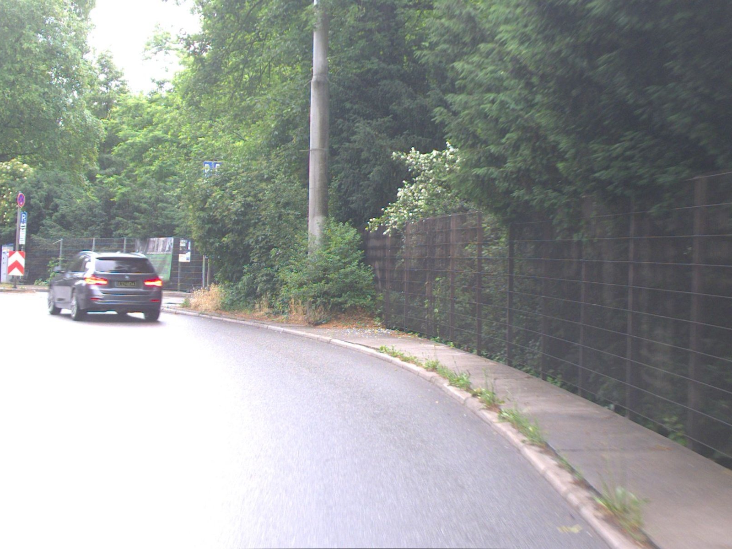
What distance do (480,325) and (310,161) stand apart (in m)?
11.2

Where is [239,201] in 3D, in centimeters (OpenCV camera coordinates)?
(-278, -159, 3460)

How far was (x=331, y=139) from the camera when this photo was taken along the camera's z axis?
30637mm

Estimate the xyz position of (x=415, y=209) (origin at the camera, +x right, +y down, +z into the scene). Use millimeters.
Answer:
(870, -1123, 27410)

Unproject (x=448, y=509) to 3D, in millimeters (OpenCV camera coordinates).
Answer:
(484, 1377, 9252)

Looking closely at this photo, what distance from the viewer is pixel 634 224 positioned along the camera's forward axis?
13.3m

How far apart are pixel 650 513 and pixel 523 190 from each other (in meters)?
7.68

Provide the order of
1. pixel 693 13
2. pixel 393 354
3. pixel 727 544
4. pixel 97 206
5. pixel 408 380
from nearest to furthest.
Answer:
pixel 727 544, pixel 693 13, pixel 408 380, pixel 393 354, pixel 97 206

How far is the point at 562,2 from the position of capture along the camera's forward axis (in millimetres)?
11011

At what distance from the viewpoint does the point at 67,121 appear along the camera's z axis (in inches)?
2824

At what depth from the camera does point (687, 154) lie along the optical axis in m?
11.7

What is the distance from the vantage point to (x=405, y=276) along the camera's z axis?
28.1 metres

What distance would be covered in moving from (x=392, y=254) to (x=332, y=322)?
172cm

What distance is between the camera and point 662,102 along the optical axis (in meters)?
11.0

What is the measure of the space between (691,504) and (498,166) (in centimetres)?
906

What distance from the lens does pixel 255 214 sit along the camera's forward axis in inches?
1360

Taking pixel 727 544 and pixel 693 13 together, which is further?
pixel 693 13

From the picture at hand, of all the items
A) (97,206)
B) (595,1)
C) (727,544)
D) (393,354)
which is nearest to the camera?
(727,544)

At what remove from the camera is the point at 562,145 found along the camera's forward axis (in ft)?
49.3

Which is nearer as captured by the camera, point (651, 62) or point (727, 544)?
point (727, 544)

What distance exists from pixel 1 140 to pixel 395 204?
4669cm

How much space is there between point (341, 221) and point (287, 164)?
476cm

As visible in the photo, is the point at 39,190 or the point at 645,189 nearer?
the point at 645,189
